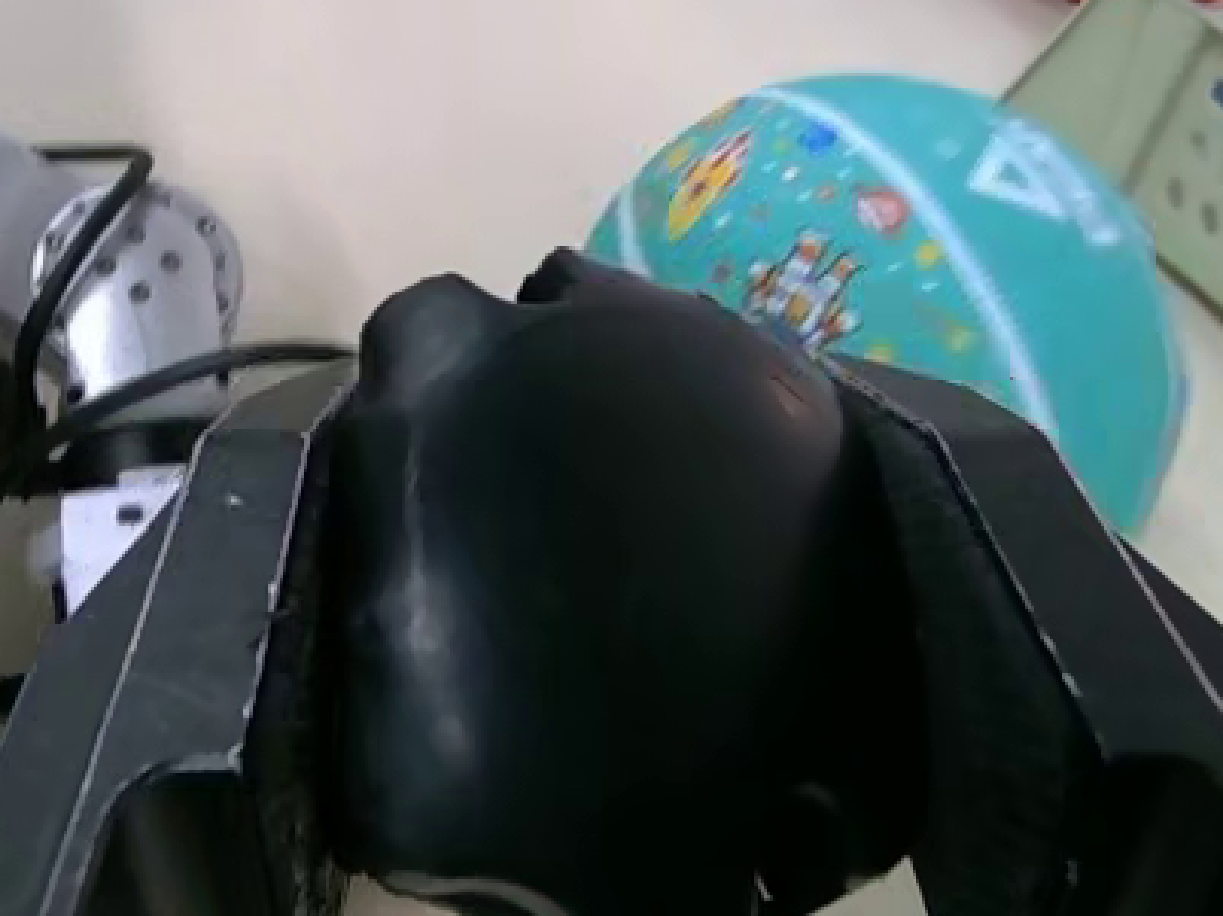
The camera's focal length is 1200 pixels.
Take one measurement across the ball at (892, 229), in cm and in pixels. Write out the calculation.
True size ≈ 14.0 cm
Endpoints: (693, 125), (1181, 381)
Size in the image = √((1181 − 693)² + (381 − 125)²) = 551 px
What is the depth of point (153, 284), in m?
0.316
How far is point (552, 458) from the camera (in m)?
0.072
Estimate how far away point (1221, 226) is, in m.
0.477
